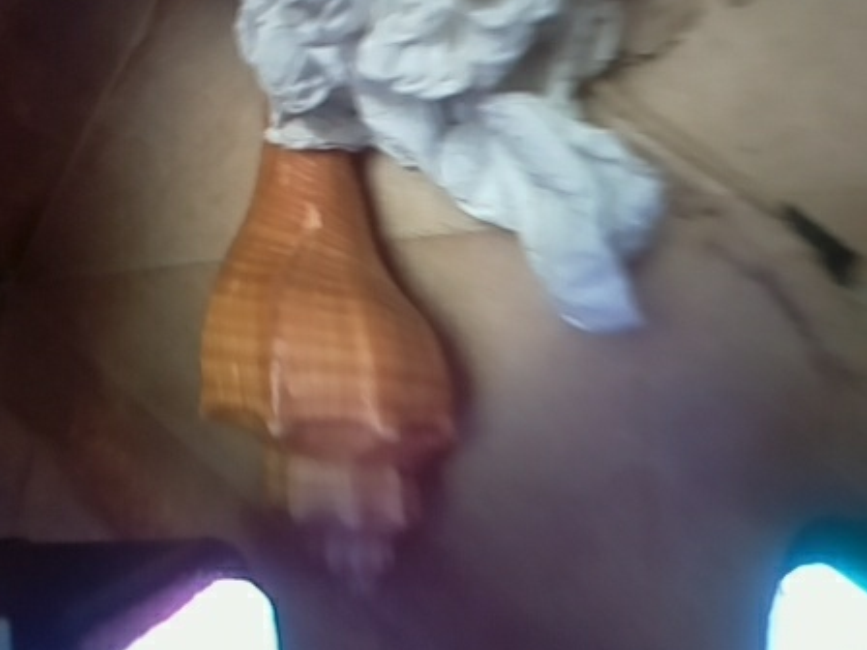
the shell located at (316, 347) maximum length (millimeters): 47
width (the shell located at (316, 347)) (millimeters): 30
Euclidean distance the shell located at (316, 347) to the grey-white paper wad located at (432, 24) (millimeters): 39
